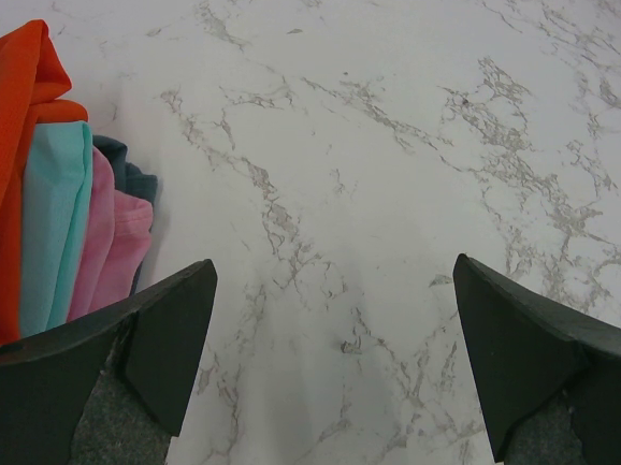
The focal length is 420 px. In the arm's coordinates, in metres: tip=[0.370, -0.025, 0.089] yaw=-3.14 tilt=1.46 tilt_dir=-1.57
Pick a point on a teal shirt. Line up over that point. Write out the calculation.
Teal shirt: at (58, 173)
Going straight down, the gripper lands at: (334, 336)
Offset right in the image ≈ -0.114 m
Offset up in the image ≈ 0.044 m
Image right, in the arm's axes = (cos(yaw), sin(yaw)) = (cos(-3.14), sin(-3.14)) = (-1.000, -0.002)
Image up, in the arm's axes = (-sin(yaw), cos(yaw)) = (0.002, -1.000)
Move = offset right * image right + offset up * image up = -0.114 * (-1.000, -0.002) + 0.044 * (0.002, -1.000) = (0.114, -0.044) m
Target = tip + move = (0.370, -0.025) + (0.114, -0.044) = (0.484, -0.069) m
Distance to move = sqrt(0.114^2 + (-0.044)^2) = 0.122 m
Lined up before the move (within 0.02 m)? 0.122 >= 0.02, so no
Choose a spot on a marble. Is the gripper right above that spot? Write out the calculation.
Marble: at (349, 124)
Going straight down, the gripper lands at: (334, 336)
Offset right in the image ≈ 0.010 m
Offset up in the image ≈ 0.143 m
Image right, in the arm's axes = (cos(yaw), sin(yaw)) = (cos(-3.14), sin(-3.14)) = (-1.000, -0.002)
Image up, in the arm's axes = (-sin(yaw), cos(yaw)) = (0.002, -1.000)
Move = offset right * image right + offset up * image up = 0.010 * (-1.000, -0.002) + 0.143 * (0.002, -1.000) = (-0.010, -0.143) m
Target = tip + move = (0.370, -0.025) + (-0.010, -0.143) = (0.360, -0.168) m
Distance to move = sqrt((-0.010)^2 + (-0.143)^2) = 0.143 m
Lined up (within 0.02 m)? 0.143 >= 0.02, so no
